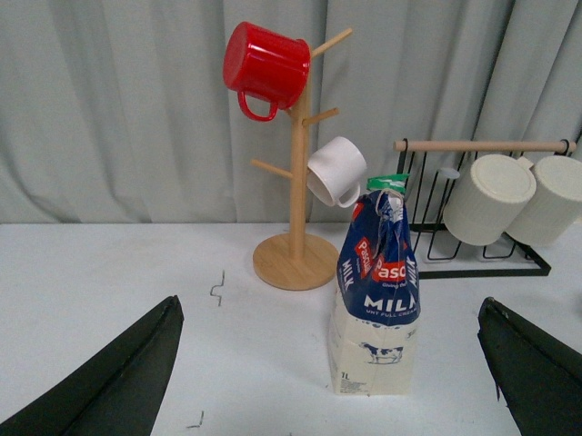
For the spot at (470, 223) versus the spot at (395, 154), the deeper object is the spot at (395, 154).
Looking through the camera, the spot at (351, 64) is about 17.8 inches away.
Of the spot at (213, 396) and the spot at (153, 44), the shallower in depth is the spot at (213, 396).
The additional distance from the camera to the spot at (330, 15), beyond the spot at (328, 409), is 3.2 inches.
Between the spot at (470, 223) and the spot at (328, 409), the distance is 11.0 inches.
